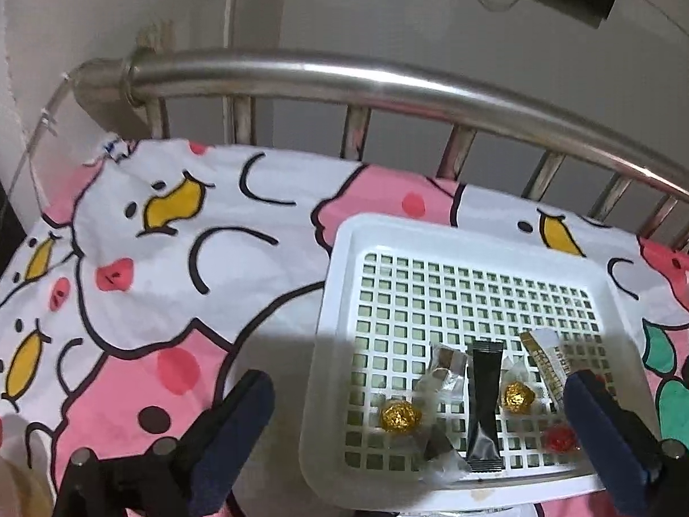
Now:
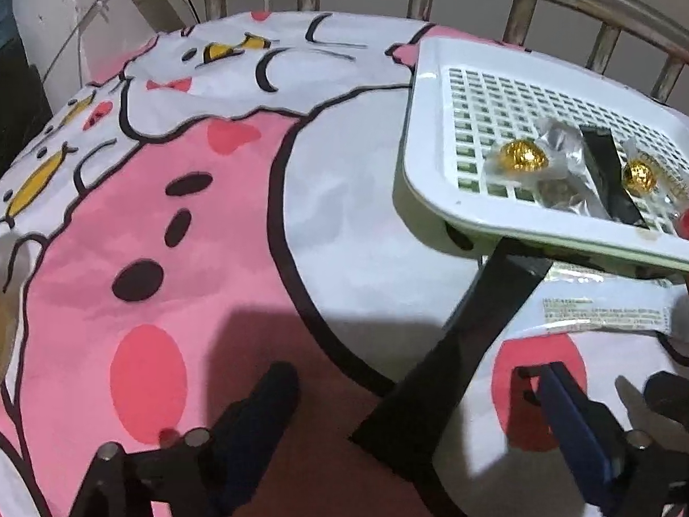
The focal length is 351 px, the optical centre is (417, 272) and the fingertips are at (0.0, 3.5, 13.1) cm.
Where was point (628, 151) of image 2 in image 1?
[522, 353]
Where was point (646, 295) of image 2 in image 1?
out of view
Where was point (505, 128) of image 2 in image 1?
[400, 353]
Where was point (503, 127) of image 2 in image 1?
[399, 350]
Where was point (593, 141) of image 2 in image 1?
[479, 361]
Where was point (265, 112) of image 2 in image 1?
[199, 332]
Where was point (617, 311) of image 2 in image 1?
out of view
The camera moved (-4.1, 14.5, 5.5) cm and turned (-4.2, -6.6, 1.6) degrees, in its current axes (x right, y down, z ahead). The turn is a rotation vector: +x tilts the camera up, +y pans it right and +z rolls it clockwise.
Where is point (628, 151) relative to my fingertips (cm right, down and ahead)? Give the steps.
In image 1: (522, 353)
Lens distortion: too large to triangulate
Estimated depth ≈ 23.3 cm
Right of the camera ≈ 17.0 cm
Down from the camera ≈ -9.7 cm
From the fingertips = (right, down, depth) − fingertips = (17.0, -9.7, 23.3) − (0.0, 3.5, 13.1) = (17.0, -13.2, 10.2) cm
Between the fingers? no
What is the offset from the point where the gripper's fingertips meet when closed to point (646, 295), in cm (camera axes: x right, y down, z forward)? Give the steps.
In image 1: out of view, so can't triangulate
Estimated depth ≈ 15.0 cm
Right of the camera ≈ 11.6 cm
Down from the camera ≈ 1.2 cm
From the fingertips = (right, down, depth) − fingertips = (11.6, 1.2, 15.0) − (0.0, 3.5, 13.1) = (11.6, -2.3, 1.9) cm
Between the fingers? no
